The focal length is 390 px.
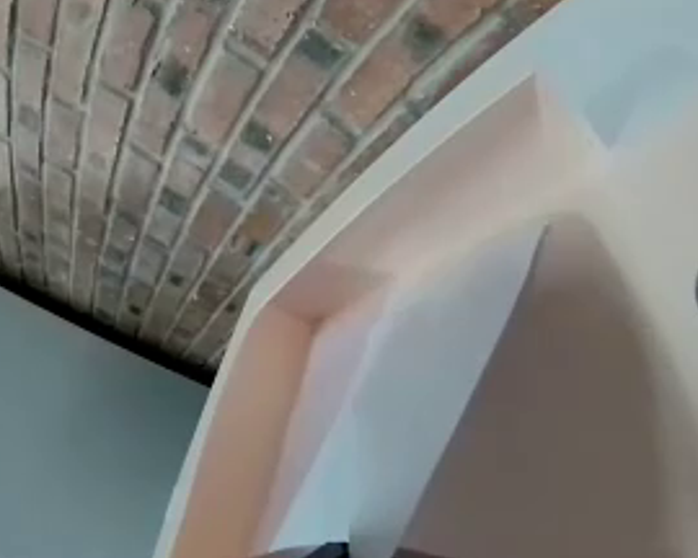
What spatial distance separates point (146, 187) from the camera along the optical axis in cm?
52.2

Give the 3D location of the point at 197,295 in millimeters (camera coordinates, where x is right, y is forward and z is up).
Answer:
(-282, 706, -26)

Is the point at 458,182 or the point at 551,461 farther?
the point at 458,182

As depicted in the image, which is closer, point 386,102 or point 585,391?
point 585,391

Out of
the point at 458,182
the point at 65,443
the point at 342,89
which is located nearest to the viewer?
the point at 458,182

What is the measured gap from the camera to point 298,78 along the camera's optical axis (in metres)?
0.381

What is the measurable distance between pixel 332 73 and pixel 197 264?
0.393 m

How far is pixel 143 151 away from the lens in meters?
0.475

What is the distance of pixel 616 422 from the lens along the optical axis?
9.5 cm

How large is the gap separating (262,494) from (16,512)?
70.4cm

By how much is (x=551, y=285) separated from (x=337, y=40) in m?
0.312

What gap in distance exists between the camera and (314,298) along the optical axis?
23.1 centimetres

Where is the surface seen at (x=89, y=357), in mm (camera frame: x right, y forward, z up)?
(-553, 729, -149)

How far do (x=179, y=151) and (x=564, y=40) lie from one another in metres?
0.422

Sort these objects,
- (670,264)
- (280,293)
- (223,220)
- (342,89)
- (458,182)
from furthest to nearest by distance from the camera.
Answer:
(223,220) > (342,89) > (280,293) > (458,182) > (670,264)

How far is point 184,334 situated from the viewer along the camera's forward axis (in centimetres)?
83.1

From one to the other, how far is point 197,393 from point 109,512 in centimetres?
32.1

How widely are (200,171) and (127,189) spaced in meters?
0.134

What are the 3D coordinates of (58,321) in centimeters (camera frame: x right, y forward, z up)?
(-62.4, 72.6, -7.0)

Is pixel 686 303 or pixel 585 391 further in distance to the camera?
pixel 585 391

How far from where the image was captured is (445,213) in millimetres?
184

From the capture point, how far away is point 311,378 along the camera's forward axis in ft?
0.736

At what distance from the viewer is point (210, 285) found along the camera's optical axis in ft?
2.214
